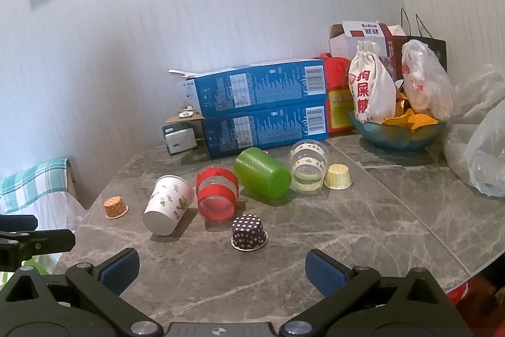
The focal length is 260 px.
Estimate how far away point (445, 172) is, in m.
0.37
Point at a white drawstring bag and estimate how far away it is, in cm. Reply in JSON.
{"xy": [371, 84], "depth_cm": 45.5}
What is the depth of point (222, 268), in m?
0.31
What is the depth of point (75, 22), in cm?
67.2
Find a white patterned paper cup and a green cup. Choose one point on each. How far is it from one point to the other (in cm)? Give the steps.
White patterned paper cup: at (172, 197), depth ≈ 39.5 cm
Green cup: at (256, 169), depth ≈ 41.7 cm
Offset across the image ≈ 13.8 cm
Depth offset = 41.7 − 39.5 = 2.2 cm
Distance = √(offset across the image² + depth offset²) = √(13.8² + 2.2²) = 14.0 cm
